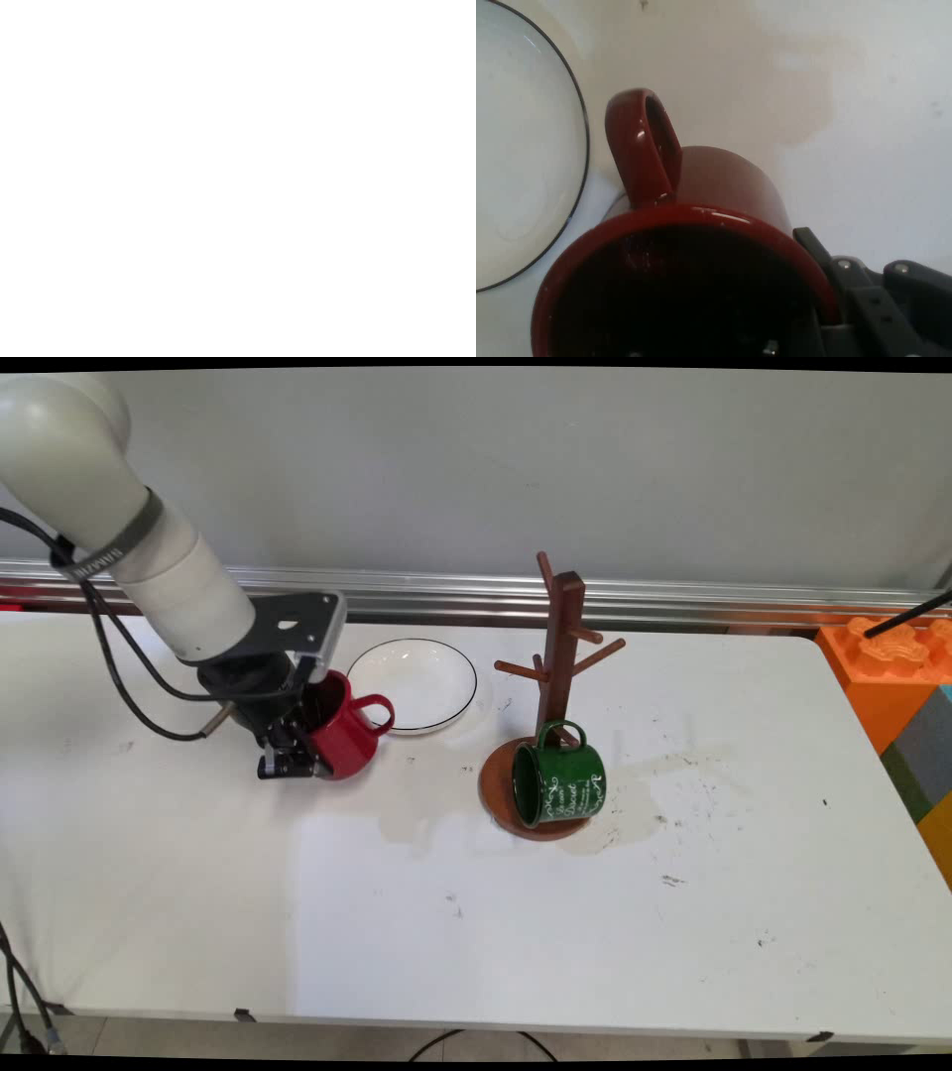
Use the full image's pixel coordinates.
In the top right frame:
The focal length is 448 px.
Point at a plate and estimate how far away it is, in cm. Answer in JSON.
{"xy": [521, 149], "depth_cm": 29.7}
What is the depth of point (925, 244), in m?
0.284
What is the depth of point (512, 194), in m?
0.299
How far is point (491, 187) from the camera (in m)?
0.299
